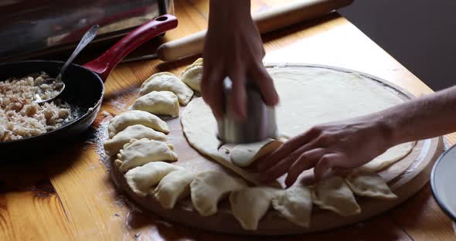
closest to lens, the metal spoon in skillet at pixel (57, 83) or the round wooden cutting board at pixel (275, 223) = the round wooden cutting board
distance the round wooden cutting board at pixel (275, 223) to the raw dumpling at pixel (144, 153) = 21cm
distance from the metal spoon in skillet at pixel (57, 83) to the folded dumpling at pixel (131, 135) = 19cm
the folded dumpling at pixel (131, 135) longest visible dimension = 8cm
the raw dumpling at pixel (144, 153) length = 8cm
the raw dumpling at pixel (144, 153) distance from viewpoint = 112cm
